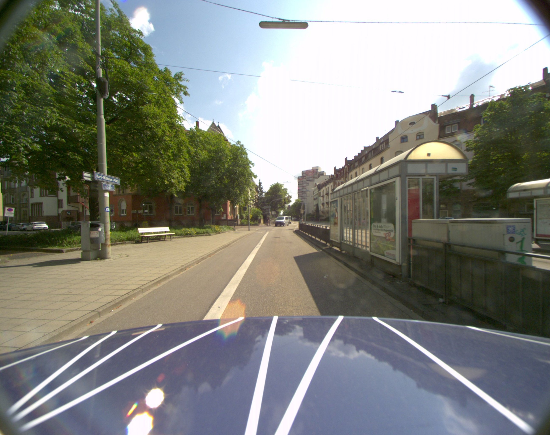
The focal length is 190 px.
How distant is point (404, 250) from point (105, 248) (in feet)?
29.8

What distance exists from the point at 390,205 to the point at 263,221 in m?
46.1

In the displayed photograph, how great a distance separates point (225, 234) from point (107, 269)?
1340cm

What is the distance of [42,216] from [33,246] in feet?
151

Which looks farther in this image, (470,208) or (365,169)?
(365,169)

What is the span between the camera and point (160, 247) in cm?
1036

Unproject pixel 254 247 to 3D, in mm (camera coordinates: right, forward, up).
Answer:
(-1230, 11266, -1605)

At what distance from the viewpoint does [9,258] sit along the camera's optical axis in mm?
7625

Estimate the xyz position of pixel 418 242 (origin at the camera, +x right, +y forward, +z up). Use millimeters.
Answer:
(2675, 3638, -420)

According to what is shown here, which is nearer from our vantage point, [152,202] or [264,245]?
[264,245]

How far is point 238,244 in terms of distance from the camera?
13146 millimetres

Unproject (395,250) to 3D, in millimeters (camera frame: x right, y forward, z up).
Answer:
(2553, 4126, -661)

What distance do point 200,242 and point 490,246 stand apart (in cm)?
1280

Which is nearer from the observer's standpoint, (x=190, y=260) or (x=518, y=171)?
(x=190, y=260)

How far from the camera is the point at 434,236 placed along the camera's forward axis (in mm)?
3278

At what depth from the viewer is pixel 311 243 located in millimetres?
11678

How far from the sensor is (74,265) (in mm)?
6451

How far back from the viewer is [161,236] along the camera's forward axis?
11.7m

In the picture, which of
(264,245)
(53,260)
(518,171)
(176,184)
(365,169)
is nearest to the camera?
(53,260)

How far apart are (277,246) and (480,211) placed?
37408 mm

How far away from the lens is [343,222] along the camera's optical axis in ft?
24.8

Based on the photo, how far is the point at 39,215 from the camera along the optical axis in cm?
3947

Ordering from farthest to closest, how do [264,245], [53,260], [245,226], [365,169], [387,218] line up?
[365,169] > [245,226] > [264,245] > [53,260] > [387,218]
